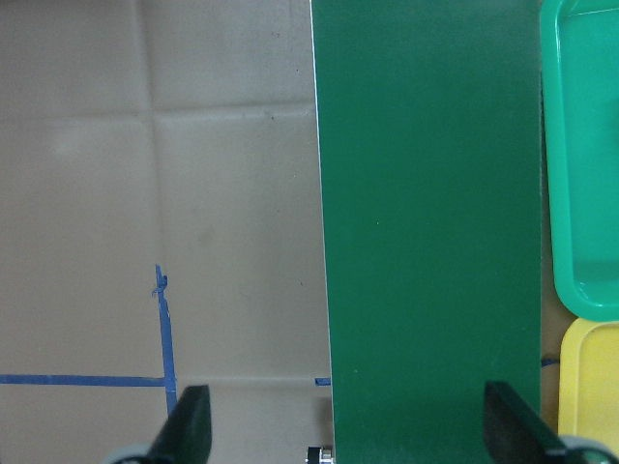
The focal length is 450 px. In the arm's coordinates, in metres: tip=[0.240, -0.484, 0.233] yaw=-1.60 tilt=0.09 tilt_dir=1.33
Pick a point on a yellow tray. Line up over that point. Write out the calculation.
Yellow tray: at (590, 348)
Where the gripper would land: (349, 296)
Error right in the image: about 0.202 m
Error up in the image: about -0.059 m
Image right, in the arm's axes = (cos(yaw), sin(yaw)) = (cos(-1.60), sin(-1.60)) = (-0.029, -1.000)
Image up, in the arm's axes = (-sin(yaw), cos(yaw)) = (1.000, -0.029)
Move = error right * image right + error up * image up = 0.202 * (-0.029, -1.000) + (-0.059) * (1.000, -0.029) = (-0.065, -0.200) m
Goal = tip + move = (0.240, -0.484) + (-0.065, -0.200) = (0.175, -0.684) m
Distance to move = sqrt((-0.065)^2 + (-0.200)^2) = 0.210 m
Lined up already (within 0.02 m)? 0.210 >= 0.02, so no
